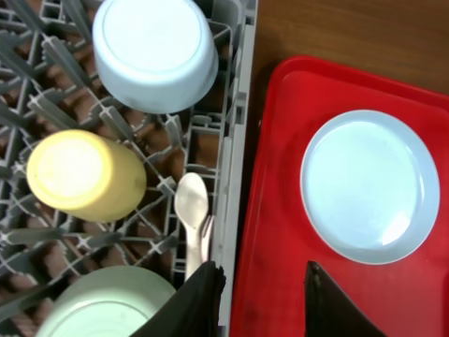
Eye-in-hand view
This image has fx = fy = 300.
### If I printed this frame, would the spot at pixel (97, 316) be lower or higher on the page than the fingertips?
Lower.

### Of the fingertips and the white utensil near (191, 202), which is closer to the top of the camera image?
The white utensil near (191, 202).

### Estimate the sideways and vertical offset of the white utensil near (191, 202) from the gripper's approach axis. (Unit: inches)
2.8 inches to the left, 3.5 inches down.

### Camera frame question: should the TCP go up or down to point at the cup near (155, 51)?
Up.

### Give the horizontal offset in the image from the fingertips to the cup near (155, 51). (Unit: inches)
3.6 inches to the left.

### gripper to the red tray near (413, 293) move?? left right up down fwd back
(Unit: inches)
7.2 inches to the right, 8.9 inches down, 7.6 inches forward.

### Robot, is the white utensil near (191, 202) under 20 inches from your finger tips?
Yes.

